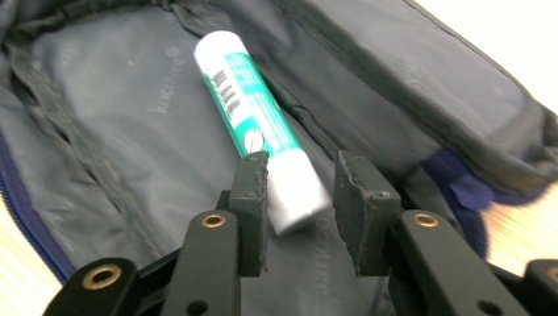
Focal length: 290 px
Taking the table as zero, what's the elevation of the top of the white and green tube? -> Approximately 3.3 centimetres.
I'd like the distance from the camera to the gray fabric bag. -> Approximately 13.0 centimetres.
